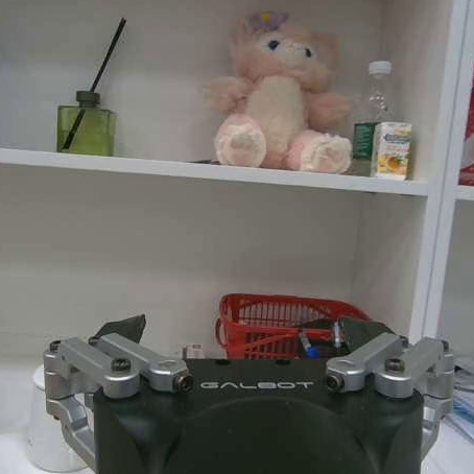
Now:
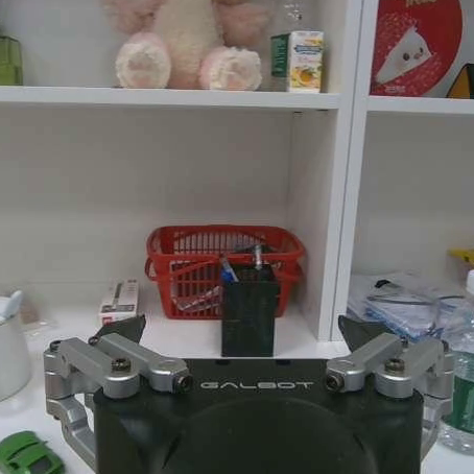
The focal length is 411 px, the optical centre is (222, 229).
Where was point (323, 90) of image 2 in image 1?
[408, 177]
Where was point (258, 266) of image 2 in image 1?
[337, 344]
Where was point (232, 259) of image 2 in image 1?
[310, 334]
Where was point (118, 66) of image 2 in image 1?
[219, 144]
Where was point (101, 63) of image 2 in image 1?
[187, 136]
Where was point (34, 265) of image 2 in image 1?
[99, 322]
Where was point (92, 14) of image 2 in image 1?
[183, 93]
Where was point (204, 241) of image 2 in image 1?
[269, 311]
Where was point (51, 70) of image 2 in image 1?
[140, 140]
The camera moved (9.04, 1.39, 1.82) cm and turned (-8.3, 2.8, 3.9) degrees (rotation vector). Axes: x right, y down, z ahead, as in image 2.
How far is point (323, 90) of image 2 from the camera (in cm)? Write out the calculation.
In image 1: (408, 177)
Lens distortion: small
With the camera's turn undone = (408, 177) rotated by (8.3, -2.8, -3.9) degrees = (384, 105)
Disparity in x = 384 − 323 = 61 px
Pixels from centre = 384 − 222 = 162 px
Depth = (focal length × move right − pixels from centre × move ahead) / disparity = (411 × 9.04 − 162 × 1.82) / 61 = (3715.44 − 294.84) / 61 = 3420.6 / 61 = 56.1 cm
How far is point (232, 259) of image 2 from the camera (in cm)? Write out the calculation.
In image 1: (310, 334)
Lens distortion: small
With the camera's turn undone = (310, 334) rotated by (8.3, -2.8, -3.9) degrees = (292, 266)
Disparity in x = 292 − 232 = 60 px
Pixels from centre = 292 − 222 = 70 px
Depth = (focal length × move right − pixels from centre × move ahead) / disparity = (411 × 9.04 − 70 × 1.82) / 60 = (3715.44 − 127.4) / 60 = 3588.04 / 60 = 59.8 cm
